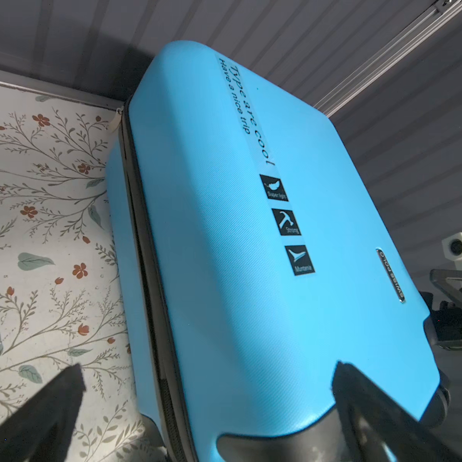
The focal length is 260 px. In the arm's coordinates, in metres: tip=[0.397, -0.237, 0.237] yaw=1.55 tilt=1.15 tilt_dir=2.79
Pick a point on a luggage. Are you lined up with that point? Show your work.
Luggage: at (267, 284)
Going straight down, the gripper lands at: (66, 401)
Offset right in the picture ≈ 0.056 m
Offset up in the picture ≈ 0.053 m
Picture right, in the arm's axes = (cos(yaw), sin(yaw)) = (cos(1.55), sin(1.55)) = (0.021, 1.000)
Picture up, in the arm's axes = (-sin(yaw), cos(yaw)) = (-1.000, 0.021)
Move = offset right * picture right + offset up * picture up = 0.056 * (0.021, 1.000) + 0.053 * (-1.000, 0.021) = (-0.052, 0.057) m
Goal = tip + move = (0.397, -0.237) + (-0.052, 0.057) = (0.345, -0.180) m
Length of the move = sqrt((-0.052)^2 + 0.057^2) = 0.077 m
Lined up (within 0.02 m)? 0.077 >= 0.02, so no
